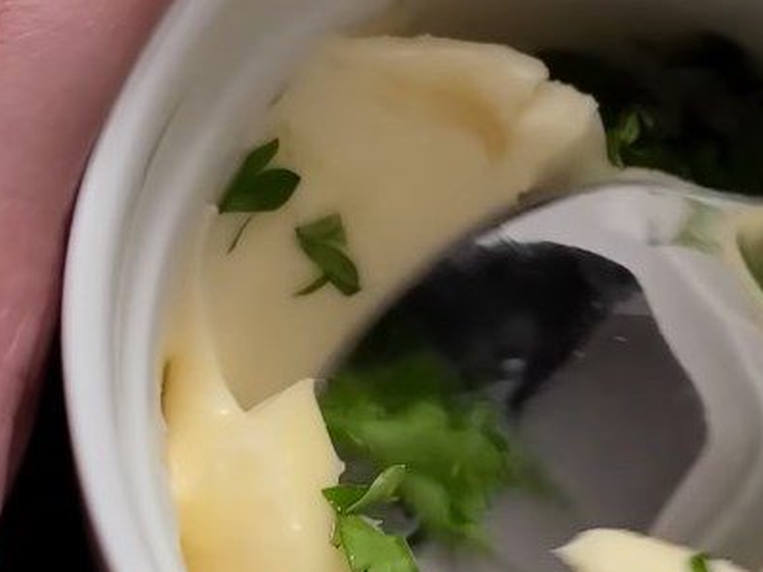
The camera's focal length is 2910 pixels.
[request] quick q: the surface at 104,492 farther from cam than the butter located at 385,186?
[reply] no
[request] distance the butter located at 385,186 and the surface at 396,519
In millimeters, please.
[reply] 25 mm
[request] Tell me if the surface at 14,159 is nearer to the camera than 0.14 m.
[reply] no
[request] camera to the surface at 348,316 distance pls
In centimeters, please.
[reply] 22.2 cm
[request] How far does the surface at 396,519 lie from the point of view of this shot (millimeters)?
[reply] 223 mm
